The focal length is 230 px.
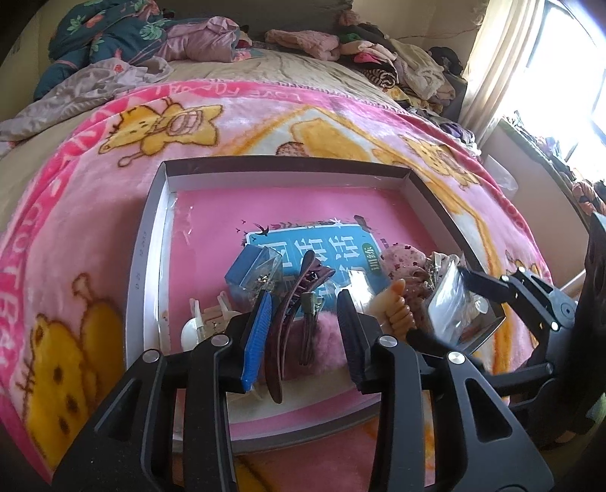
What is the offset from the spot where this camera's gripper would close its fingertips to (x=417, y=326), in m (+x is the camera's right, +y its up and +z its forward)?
(0.087, -0.029, 0.023)

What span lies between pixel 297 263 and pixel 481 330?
20.4cm

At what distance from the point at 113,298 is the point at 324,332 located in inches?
6.16

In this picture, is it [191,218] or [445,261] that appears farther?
[191,218]

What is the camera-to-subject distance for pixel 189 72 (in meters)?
0.583

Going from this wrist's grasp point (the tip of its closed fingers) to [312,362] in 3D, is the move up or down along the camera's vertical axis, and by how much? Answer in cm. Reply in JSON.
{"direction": "down", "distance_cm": 3.4}

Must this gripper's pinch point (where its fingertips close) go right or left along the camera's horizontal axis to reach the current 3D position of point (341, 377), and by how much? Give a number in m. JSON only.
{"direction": "right", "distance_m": 0.027}

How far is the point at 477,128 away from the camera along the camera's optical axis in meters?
1.197

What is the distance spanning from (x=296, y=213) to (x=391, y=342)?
17.1cm

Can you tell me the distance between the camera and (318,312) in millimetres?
138

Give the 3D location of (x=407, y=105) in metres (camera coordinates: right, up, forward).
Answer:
(0.718, 0.932, 1.289)

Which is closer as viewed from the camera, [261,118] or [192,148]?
[192,148]

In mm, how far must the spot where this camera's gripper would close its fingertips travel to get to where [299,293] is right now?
8

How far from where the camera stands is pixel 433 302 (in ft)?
0.397

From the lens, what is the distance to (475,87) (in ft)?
3.527

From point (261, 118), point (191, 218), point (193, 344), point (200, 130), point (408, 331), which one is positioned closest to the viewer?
point (193, 344)

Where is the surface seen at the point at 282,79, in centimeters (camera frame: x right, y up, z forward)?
(-6.5, 53.7, 63.6)

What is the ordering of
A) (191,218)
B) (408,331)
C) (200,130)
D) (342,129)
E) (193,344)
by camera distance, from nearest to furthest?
1. (193,344)
2. (408,331)
3. (191,218)
4. (200,130)
5. (342,129)

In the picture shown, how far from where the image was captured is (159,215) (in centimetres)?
17.4

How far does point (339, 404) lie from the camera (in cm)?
12.7

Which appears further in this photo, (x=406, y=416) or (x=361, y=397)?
(x=361, y=397)

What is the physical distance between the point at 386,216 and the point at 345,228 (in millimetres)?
67

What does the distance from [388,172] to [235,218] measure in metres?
0.197

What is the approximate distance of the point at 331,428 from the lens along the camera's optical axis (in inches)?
3.64

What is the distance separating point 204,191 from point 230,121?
0.178 m

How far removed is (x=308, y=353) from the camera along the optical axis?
120 mm

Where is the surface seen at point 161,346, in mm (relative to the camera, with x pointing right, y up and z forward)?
(-95, -71, 126)
